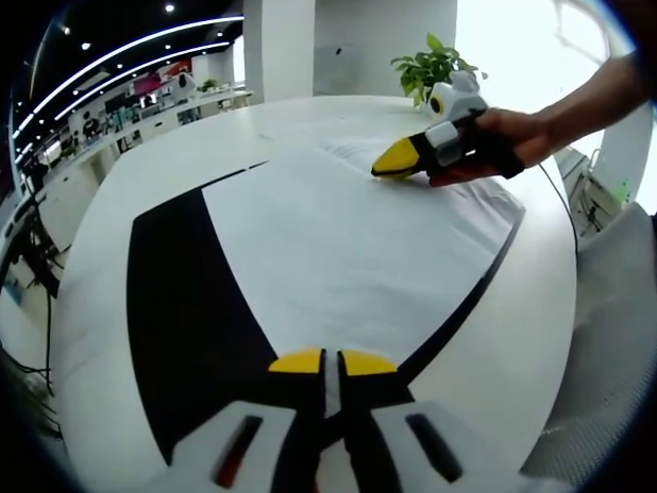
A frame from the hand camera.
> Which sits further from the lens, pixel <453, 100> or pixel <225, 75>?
pixel <225, 75>
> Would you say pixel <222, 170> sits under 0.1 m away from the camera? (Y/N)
N.
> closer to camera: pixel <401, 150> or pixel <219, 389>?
pixel <219, 389>
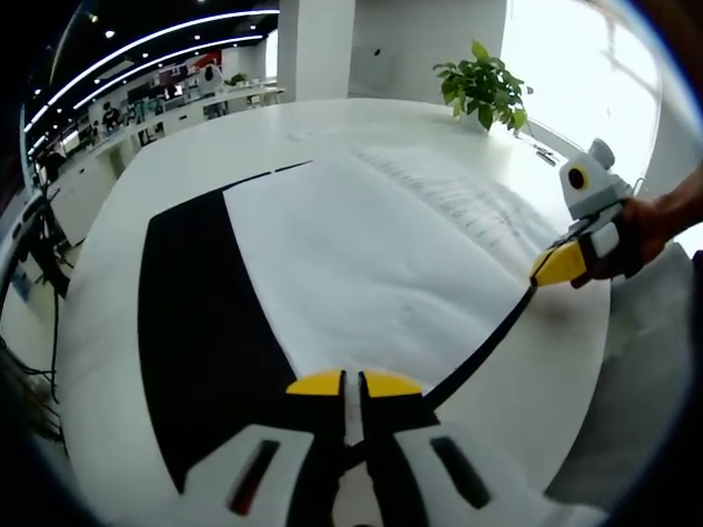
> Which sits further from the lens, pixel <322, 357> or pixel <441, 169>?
pixel <441, 169>
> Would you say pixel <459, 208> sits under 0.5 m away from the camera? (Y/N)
Y.
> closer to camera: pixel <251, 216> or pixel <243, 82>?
pixel <251, 216>
